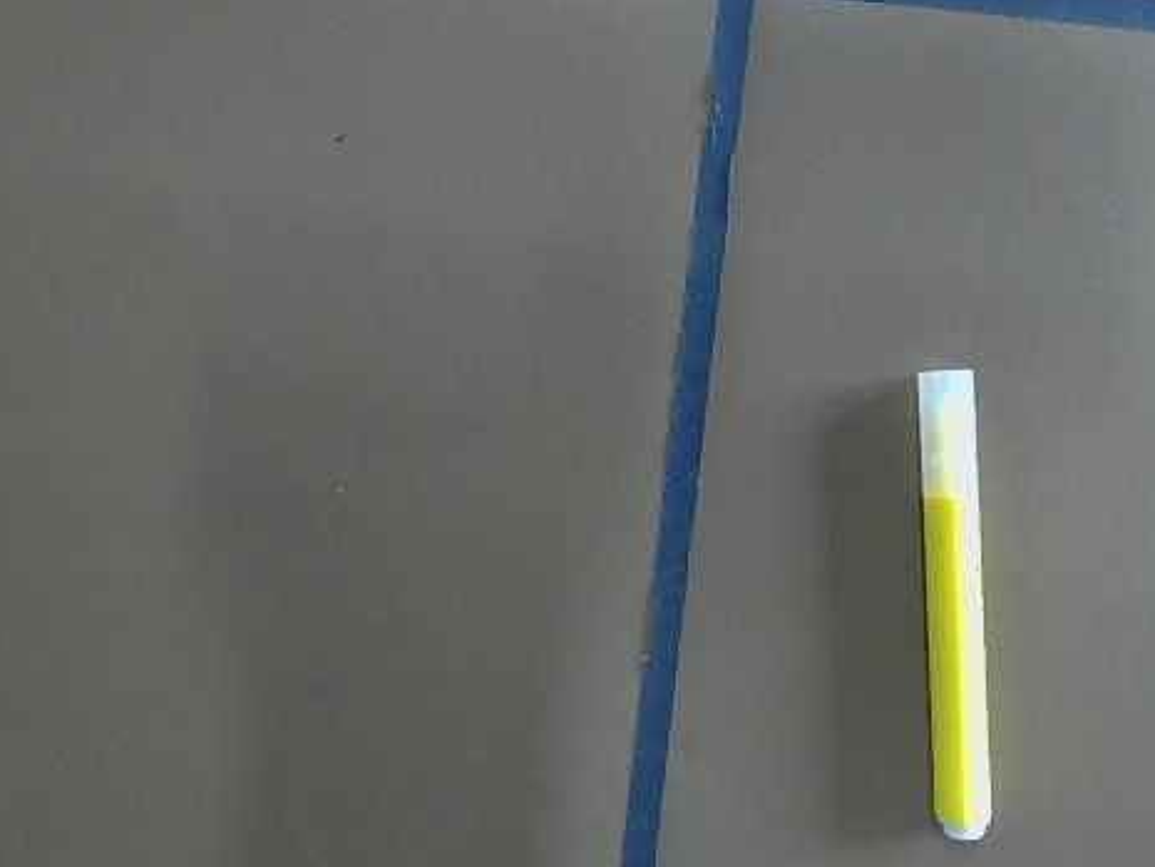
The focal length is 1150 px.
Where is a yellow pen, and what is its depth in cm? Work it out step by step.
Position in the image: (952, 604)
Opposite edges: (944, 372), (964, 841)
Size in pixels = sqrt((964 - 944)^2 + (841 - 372)^2) = 469 px
True size ≈ 13.4 cm
Distance from the camera = focal length * true size / size in pixels = 1150 * 13.4 / 469 = 32.9 cm
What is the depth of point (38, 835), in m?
0.340
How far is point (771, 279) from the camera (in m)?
0.336
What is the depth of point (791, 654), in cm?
33.7
